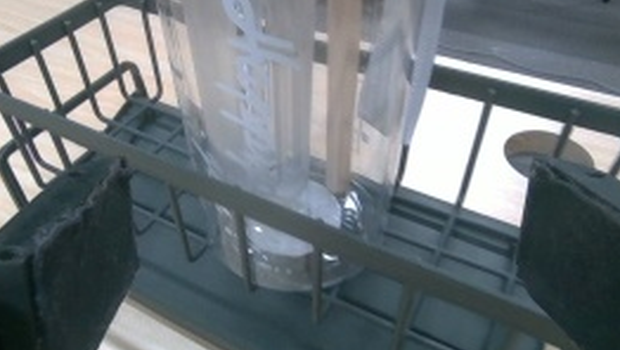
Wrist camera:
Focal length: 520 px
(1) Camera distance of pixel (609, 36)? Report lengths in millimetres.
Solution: 1665 millimetres.
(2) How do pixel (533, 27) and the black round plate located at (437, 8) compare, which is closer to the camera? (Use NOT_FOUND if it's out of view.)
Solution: NOT_FOUND
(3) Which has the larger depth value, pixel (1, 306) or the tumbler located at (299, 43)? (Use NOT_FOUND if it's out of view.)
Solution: The farther one is the tumbler located at (299, 43).
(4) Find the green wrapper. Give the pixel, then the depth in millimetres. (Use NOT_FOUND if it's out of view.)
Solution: NOT_FOUND
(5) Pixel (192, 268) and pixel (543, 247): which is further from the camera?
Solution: I think pixel (192, 268).
